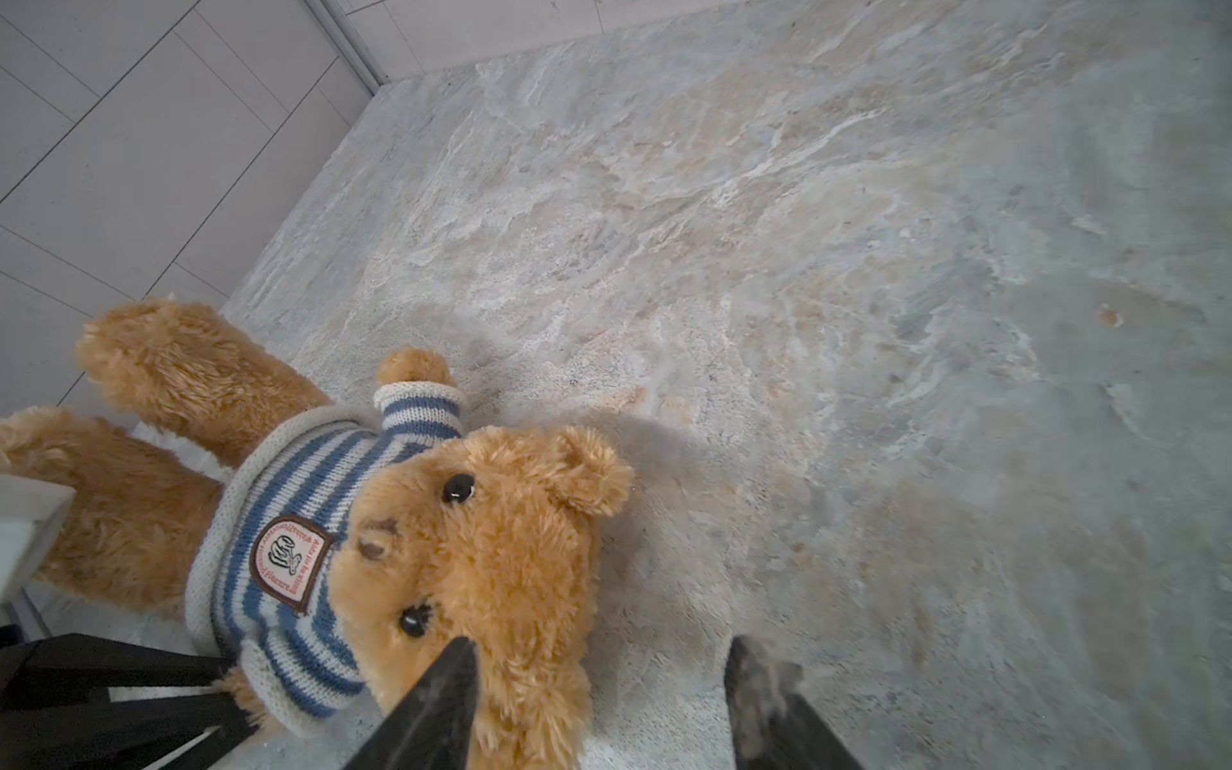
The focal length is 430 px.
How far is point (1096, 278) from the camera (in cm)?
20.2
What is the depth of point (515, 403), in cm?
29.9
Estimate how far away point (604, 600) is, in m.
0.22
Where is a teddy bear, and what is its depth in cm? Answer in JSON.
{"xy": [382, 536], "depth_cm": 15.9}
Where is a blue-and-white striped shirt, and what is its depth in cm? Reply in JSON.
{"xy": [292, 498], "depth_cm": 21.3}
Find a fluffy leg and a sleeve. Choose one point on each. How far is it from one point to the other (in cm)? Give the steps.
Fluffy leg: pixel (173, 364), depth ≈ 22.6 cm
Sleeve: pixel (421, 412), depth ≈ 23.6 cm
Difference across the image ≈ 12.8 cm
Depth difference = 23.6 - 22.6 = 1.0 cm
Distance = sqrt(difference across the image^2 + depth difference^2) = sqrt(12.8^2 + 1.0^2) = 12.8 cm
